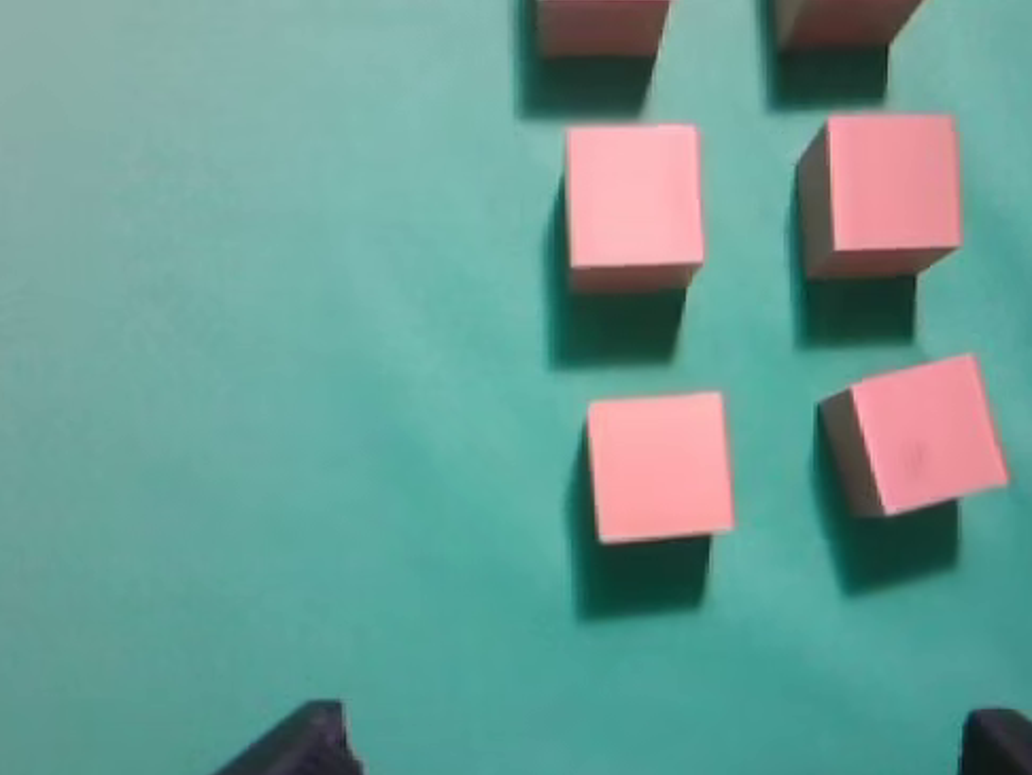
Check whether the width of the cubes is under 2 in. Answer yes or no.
yes
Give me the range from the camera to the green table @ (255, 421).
about 9.8 in
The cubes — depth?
about 9.0 in
